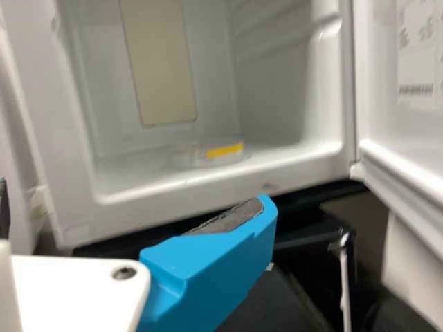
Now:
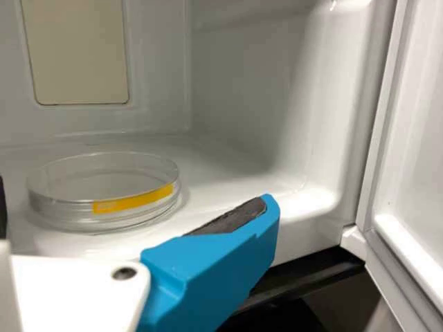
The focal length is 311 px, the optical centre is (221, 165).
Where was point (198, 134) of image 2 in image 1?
[247, 134]
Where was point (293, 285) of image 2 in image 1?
[320, 196]
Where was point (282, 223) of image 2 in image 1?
[307, 159]
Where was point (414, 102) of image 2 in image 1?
[372, 78]
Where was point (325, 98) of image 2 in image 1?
[325, 87]
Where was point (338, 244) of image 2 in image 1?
[348, 176]
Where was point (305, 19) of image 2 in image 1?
[307, 43]
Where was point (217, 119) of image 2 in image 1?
[260, 119]
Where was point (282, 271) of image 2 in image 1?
[312, 190]
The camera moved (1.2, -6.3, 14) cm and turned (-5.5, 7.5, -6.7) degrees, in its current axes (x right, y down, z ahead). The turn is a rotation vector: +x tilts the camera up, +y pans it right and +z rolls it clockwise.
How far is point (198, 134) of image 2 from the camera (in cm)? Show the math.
In image 1: (247, 134)
Lens distortion: small
With the camera's turn undone = (247, 134) rotated by (5.5, -7.5, 6.7) degrees = (212, 105)
Disparity in y = 105 − 134 = -29 px
Pixels from centre = 105 − 165 = -60 px
Depth = (focal length × move down − pixels from centre × move ahead) / disparity = (311 × (-6.3) − (-60) × 14) / (-29) = (-1959.3 − (-840)) / (-29) = -1119.3 / (-29) = 38.6 cm
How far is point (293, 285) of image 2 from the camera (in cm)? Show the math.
In image 1: (320, 196)
Lens distortion: small
With the camera's turn undone = (320, 196) rotated by (5.5, -7.5, 6.7) degrees = (274, 174)
Disparity in y = 174 − 285 = -111 px
Pixels from centre = 174 − 165 = 9 px
Depth = (focal length × move down − pixels from centre × move ahead) / disparity = (311 × (-6.3) − 9 × 14) / (-111) = (-1959.3 − 126) / (-111) = -2085.3 / (-111) = 18.8 cm
